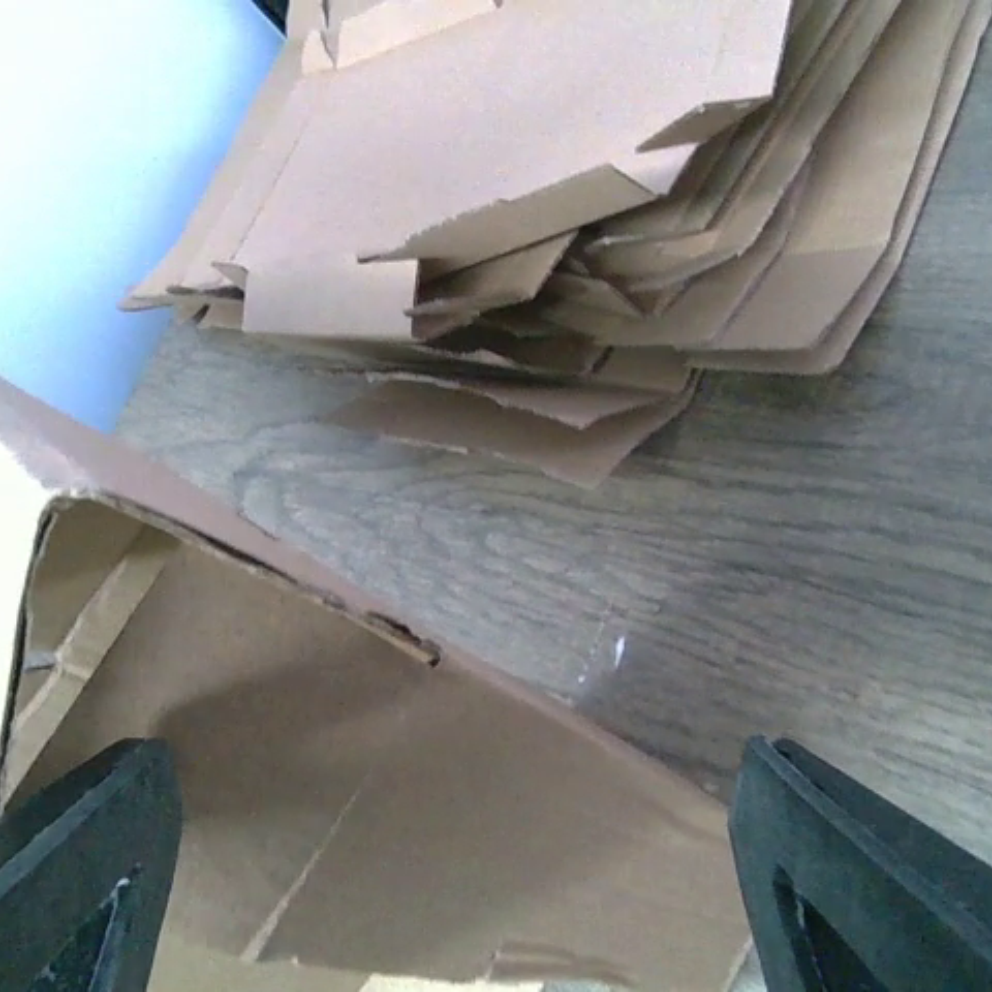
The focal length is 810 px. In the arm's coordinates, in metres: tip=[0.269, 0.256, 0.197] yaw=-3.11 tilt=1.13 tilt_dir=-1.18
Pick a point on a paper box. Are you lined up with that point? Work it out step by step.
Paper box: pixel (401, 815)
Going straight down, the gripper lands at: (861, 913)
Gap right in the image ~ -0.025 m
Gap up in the image ~ 0.003 m
Image right, in the arm's axes = (cos(yaw), sin(yaw)) = (cos(-3.11), sin(-3.11)) = (-1.000, -0.032)
Image up, in the arm's axes = (-sin(yaw), cos(yaw)) = (0.032, -1.000)
Move = gap right * image right + gap up * image up = -0.025 * (-1.000, -0.032) + 0.003 * (0.032, -1.000) = (0.025, -0.002) m
Goal = tip + move = (0.269, 0.256) + (0.025, -0.002) = (0.294, 0.254) m
Distance to move = sqrt(0.025**2 + (-0.002)**2) = 0.025 m
Lined up (within 0.02 m)? 0.025 >= 0.02, so no
